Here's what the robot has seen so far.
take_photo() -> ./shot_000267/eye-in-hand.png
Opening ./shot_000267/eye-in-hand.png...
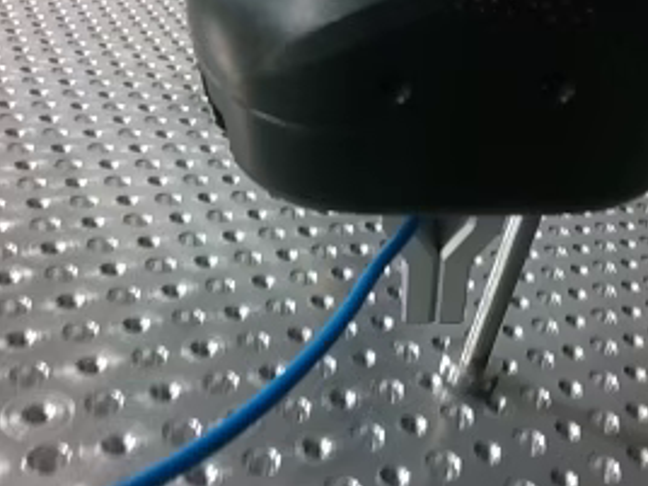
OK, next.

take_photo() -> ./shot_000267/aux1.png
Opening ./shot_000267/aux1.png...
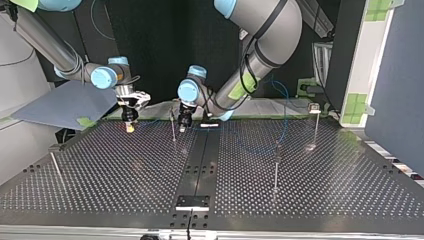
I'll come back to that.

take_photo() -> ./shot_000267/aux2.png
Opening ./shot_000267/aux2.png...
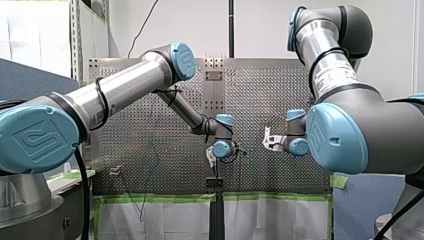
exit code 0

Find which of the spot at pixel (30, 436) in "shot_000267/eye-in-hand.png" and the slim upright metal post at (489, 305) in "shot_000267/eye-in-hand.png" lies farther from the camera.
the slim upright metal post at (489, 305) in "shot_000267/eye-in-hand.png"
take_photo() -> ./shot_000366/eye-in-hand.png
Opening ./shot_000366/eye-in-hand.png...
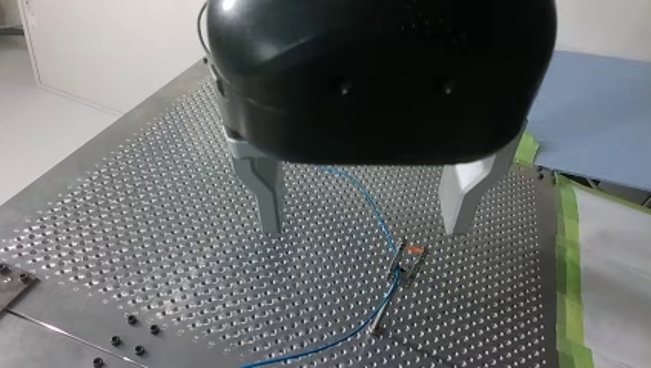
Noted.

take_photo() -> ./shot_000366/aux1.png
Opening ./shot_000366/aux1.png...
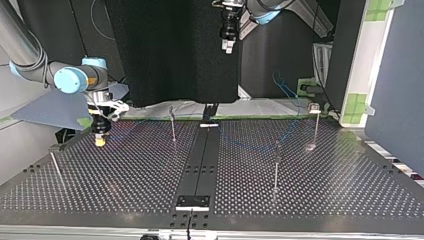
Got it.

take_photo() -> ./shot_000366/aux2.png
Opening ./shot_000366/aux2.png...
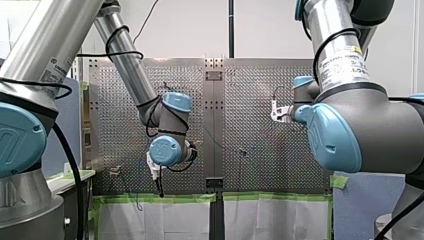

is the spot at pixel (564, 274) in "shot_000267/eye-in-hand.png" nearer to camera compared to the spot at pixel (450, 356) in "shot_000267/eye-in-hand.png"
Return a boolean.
false
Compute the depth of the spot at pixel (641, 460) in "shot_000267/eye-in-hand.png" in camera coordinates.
about 191 mm
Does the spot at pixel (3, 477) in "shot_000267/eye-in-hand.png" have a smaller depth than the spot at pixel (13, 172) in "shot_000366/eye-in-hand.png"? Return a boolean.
true
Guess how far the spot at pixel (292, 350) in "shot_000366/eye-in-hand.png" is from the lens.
about 568 mm
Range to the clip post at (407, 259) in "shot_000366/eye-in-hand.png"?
about 721 mm
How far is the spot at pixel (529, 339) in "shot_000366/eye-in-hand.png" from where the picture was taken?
about 657 mm
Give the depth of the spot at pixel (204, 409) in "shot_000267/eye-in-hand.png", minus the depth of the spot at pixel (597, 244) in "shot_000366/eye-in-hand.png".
-676 mm
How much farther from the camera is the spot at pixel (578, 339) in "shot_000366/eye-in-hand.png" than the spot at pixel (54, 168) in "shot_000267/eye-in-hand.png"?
401 mm
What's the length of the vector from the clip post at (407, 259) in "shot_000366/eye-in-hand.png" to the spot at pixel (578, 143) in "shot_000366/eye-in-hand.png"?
about 597 mm
